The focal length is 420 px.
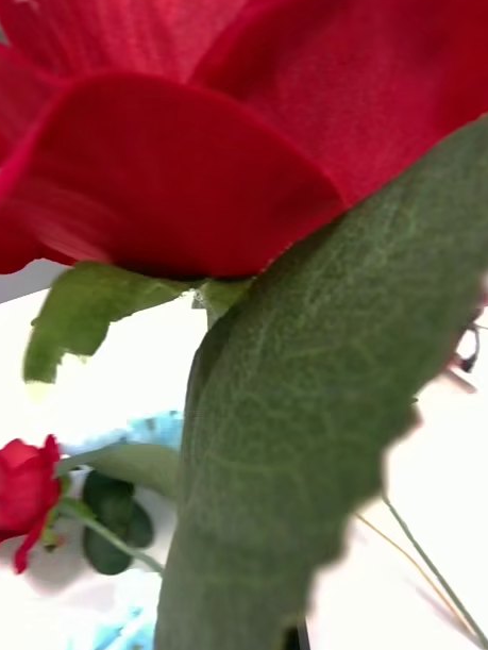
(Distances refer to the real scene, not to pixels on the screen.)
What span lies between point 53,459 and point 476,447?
1.613 ft

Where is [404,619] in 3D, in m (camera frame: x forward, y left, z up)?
(0.347, -0.135, -0.248)

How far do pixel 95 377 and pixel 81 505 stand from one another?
16.8 cm

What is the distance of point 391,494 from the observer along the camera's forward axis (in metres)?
0.44

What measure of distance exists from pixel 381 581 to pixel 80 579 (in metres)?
0.26

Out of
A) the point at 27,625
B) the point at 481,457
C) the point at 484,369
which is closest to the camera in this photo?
the point at 27,625

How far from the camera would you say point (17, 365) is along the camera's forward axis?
455 mm

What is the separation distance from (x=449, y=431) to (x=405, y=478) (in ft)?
0.39

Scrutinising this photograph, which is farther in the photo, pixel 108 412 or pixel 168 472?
pixel 108 412

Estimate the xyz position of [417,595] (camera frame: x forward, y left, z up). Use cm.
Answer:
(36.6, -15.4, -24.0)

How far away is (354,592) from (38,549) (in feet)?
0.86

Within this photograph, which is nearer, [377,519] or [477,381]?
[377,519]

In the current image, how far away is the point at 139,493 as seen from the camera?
0.37 meters

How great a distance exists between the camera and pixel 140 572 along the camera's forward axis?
32.6cm

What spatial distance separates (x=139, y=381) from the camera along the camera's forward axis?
0.48m

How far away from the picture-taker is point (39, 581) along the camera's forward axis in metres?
0.31

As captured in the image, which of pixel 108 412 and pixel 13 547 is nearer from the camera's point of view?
pixel 13 547

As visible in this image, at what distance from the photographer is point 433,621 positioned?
0.35 meters

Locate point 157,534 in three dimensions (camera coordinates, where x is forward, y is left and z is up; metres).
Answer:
(0.350, 0.073, -0.178)

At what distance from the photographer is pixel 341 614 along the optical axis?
339mm

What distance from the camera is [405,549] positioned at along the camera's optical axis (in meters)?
0.40

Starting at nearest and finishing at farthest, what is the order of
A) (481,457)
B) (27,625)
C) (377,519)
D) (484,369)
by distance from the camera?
(27,625) < (377,519) < (481,457) < (484,369)

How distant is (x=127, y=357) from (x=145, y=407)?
0.256 ft
